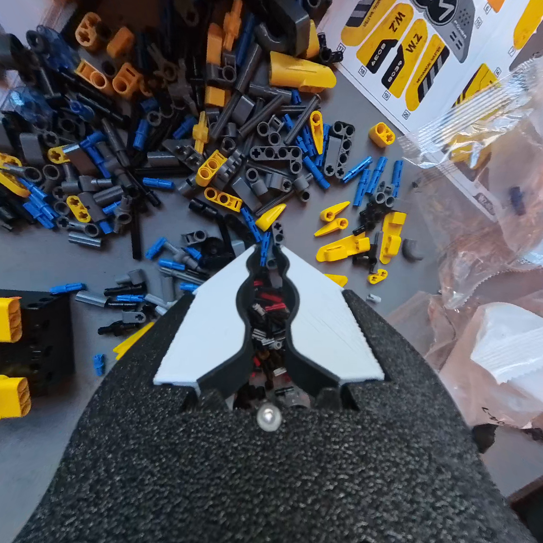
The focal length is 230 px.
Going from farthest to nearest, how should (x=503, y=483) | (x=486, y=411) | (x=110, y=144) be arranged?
(x=503, y=483) > (x=486, y=411) > (x=110, y=144)

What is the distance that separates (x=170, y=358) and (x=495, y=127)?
0.650 feet

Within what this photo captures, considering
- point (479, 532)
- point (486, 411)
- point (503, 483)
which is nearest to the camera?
point (479, 532)

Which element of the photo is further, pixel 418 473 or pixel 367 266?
pixel 367 266

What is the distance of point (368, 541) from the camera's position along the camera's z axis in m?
0.036

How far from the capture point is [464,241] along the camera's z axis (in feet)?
0.587

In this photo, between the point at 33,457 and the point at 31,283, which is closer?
the point at 31,283

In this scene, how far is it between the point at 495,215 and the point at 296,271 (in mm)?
184

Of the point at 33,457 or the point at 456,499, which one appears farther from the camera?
the point at 33,457

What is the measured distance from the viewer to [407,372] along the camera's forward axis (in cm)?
6.6

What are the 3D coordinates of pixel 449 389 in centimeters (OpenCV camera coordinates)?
(15.7, 10.3, 20.0)

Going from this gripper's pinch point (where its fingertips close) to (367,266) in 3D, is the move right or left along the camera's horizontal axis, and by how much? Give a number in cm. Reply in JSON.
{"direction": "right", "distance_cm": 7.4}

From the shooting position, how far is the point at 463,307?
17.8 cm

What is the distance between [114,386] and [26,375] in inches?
4.67

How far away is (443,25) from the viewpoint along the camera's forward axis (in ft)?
0.454

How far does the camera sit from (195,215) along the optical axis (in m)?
0.144

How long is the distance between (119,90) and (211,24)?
0.058m

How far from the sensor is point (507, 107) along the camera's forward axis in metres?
0.126

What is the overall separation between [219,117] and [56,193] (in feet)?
0.322

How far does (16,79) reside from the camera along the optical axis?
0.112 meters

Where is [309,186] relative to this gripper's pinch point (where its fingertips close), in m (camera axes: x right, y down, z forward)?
(0.026, -0.042, -0.001)

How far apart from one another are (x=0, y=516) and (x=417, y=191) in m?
0.403

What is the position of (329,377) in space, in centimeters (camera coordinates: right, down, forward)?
(1.6, 3.0, 6.4)

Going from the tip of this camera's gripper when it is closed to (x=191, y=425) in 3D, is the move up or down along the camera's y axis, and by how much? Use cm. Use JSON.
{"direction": "down", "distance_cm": 4.8}

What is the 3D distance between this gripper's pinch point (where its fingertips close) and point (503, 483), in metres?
0.448

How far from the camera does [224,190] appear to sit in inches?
5.57

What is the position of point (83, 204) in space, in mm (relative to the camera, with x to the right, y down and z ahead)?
(-104, -37, 126)
